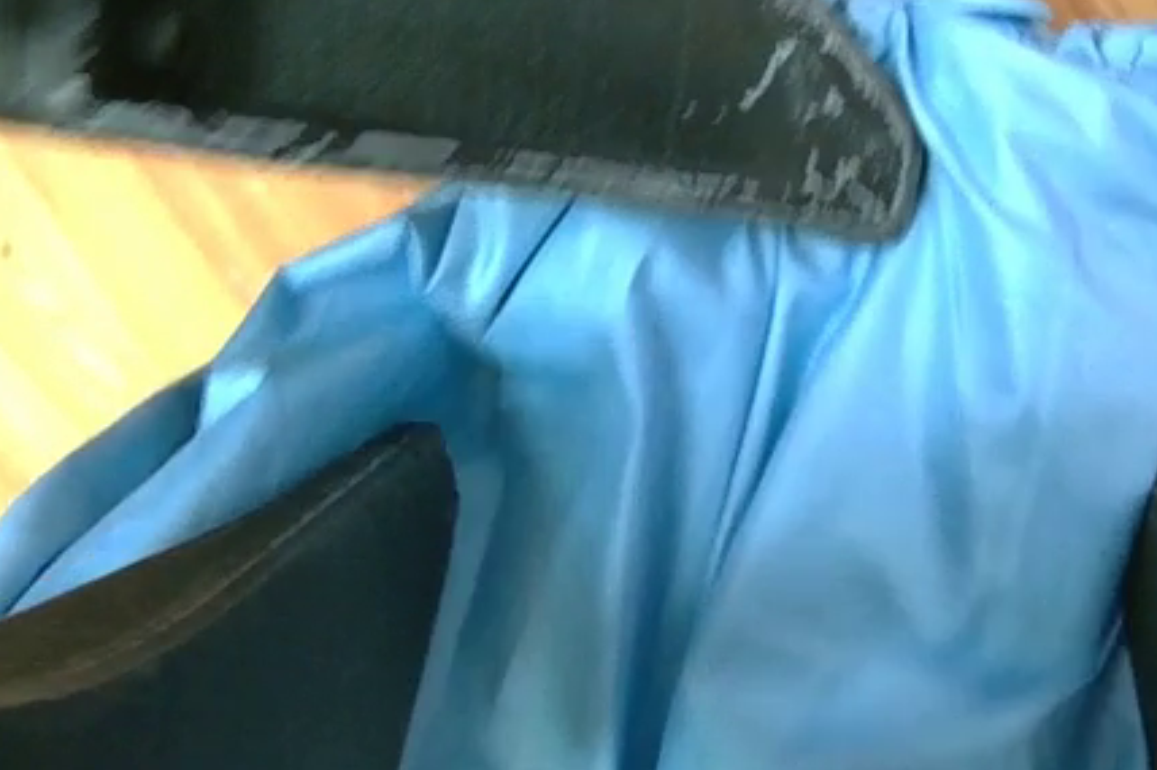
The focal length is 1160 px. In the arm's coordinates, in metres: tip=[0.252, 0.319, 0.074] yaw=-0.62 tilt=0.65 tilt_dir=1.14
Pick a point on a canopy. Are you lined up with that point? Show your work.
Canopy: pixel (839, 484)
Where the gripper would land if lowered straight down: (707, 455)
Gap right in the image ≈ 0.019 m
Gap up in the image ≈ 0.006 m, after correcting for the viewing angle (in raw pixels, the point is below the landing spot)
Image right, in the arm's axes = (cos(yaw), sin(yaw)) = (cos(-0.62), sin(-0.62)) = (0.814, -0.581)
Image up, in the arm's axes = (-sin(yaw), cos(yaw)) = (0.581, 0.814)
Move = gap right × image right + gap up × image up = 0.019 × (0.814, -0.581) + 0.006 × (0.581, 0.814) = (0.019, -0.006) m
Goal = tip + move = (0.252, 0.319) + (0.019, -0.006) = (0.271, 0.313) m
Distance to move = √(0.019² + (-0.006)²) = 0.01992 m
Lined up (within 0.02 m)? 0.01992 < 0.02, so yes
